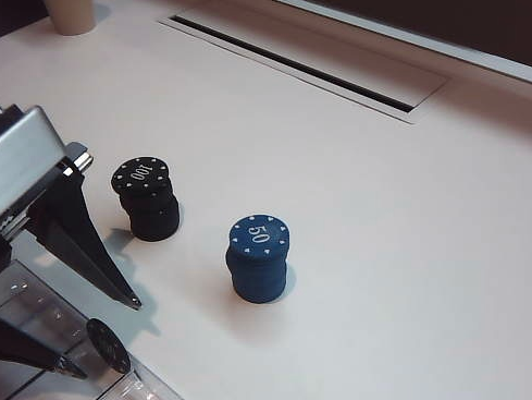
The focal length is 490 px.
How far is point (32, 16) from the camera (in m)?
0.68
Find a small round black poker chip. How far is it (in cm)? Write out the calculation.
Location: (109, 346)
Endpoints: (88, 320), (129, 371)
Size in the image = sqrt((129 - 88)^2 + (371 - 320)^2) = 65 px
Real size ≈ 4.0 cm
Distance from the camera = focal length * real size / size in the image = 490 * 4.0 / 65 = 30.2 cm
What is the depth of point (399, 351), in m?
0.32
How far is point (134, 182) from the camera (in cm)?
35.8
